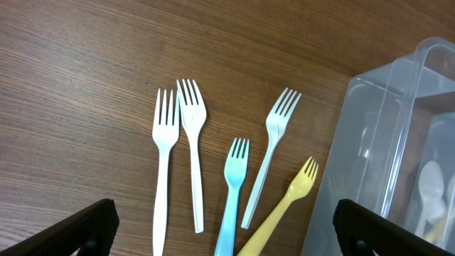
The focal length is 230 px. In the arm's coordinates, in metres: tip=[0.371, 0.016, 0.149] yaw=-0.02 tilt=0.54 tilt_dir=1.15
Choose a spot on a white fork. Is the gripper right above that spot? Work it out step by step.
White fork: at (165, 132)
Spot straight below the gripper: (193, 165)
Gap right in the image ≈ -0.030 m
Gap up in the image ≈ 0.034 m
Image right, in the arm's axes = (cos(yaw), sin(yaw)) = (cos(-0.02), sin(-0.02)) = (1.000, -0.020)
Image up, in the arm's axes = (-sin(yaw), cos(yaw)) = (0.020, 1.000)
Move = gap right × image right + gap up × image up = -0.030 × (1.000, -0.020) + 0.034 × (0.020, 1.000) = (-0.029, 0.035) m
Goal = tip + move = (0.371, 0.016) + (-0.029, 0.035) = (0.342, 0.051) m
Distance to move = √((-0.029)² + 0.035²) = 0.045 m
Lined up (within 0.02 m)? 0.045 ≥ 0.02, so no
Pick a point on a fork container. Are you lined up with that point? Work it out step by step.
Fork container: at (395, 131)
Spot straight below the gripper: (193, 165)
Gap right in the image ≈ 0.176 m
Gap up in the image ≈ 0.036 m
Image right, in the arm's axes = (cos(yaw), sin(yaw)) = (cos(-0.02), sin(-0.02)) = (1.000, -0.020)
Image up, in the arm's axes = (-sin(yaw), cos(yaw)) = (0.020, 1.000)
Move = gap right × image right + gap up × image up = 0.176 × (1.000, -0.020) + 0.036 × (0.020, 1.000) = (0.177, 0.032) m
Goal = tip + move = (0.371, 0.016) + (0.177, 0.032) = (0.548, 0.048) m
Distance to move = √(0.177² + 0.032²) = 0.180 m
Lined up (within 0.02 m)? 0.180 ≥ 0.02, so no
